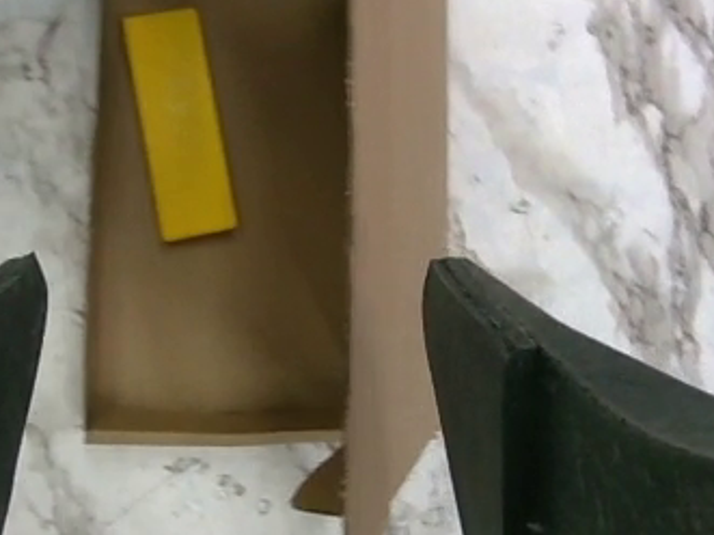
the plain brown cardboard paper box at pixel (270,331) approach-axis distance ahead of gripper: 8.6 centimetres
the plain brown rectangle at pixel (216,337) forward distance from tips along the gripper's pointing direction: 8.2 centimetres
